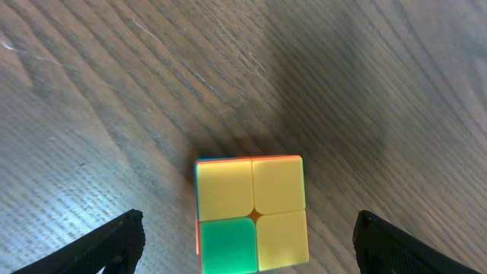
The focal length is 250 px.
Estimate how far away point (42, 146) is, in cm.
13.6
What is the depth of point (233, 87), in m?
0.161
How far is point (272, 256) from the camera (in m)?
0.109
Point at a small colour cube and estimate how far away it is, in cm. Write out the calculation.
Location: (251, 205)
Endpoints: (197, 217), (305, 212)
Apparent size = sqrt((305 - 197)**2 + (217 - 212)**2) = 108 px
Actual size ~ 4.8 cm
Depth = focal length * actual size / apparent size = 250 * 4.8 / 108 = 11.1 cm
